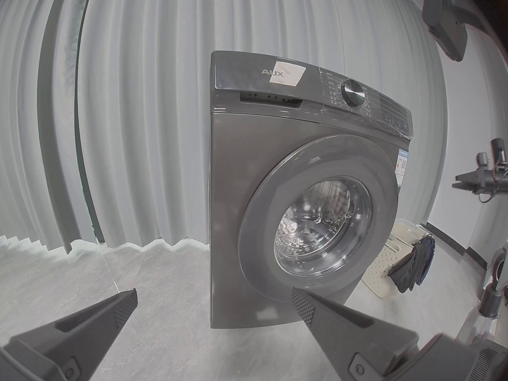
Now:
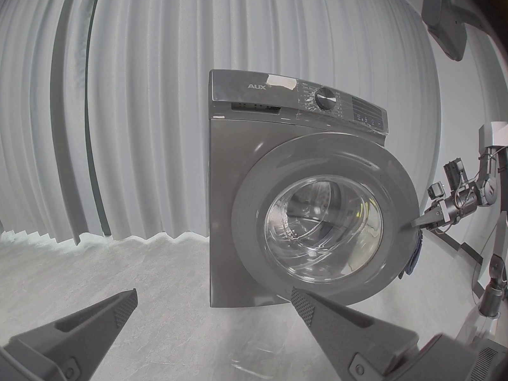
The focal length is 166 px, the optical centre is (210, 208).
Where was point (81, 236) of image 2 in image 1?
[73, 243]
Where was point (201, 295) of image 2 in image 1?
[201, 313]
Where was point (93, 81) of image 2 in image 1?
[83, 77]
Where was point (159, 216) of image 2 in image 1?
[156, 221]
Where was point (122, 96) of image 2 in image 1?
[114, 92]
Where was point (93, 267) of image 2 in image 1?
[85, 278]
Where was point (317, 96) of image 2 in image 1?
[343, 89]
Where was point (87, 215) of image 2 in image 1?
[79, 221]
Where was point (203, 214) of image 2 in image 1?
[203, 221]
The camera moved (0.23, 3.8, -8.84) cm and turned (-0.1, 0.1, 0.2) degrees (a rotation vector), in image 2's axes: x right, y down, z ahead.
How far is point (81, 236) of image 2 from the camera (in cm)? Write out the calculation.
Same point in image 1: (73, 243)
Lens distortion: too large to triangulate
Depth ≈ 113.8 cm
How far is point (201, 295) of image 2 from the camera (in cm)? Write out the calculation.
Same point in image 1: (201, 313)
Lens distortion: too large to triangulate
Depth ≈ 72.4 cm
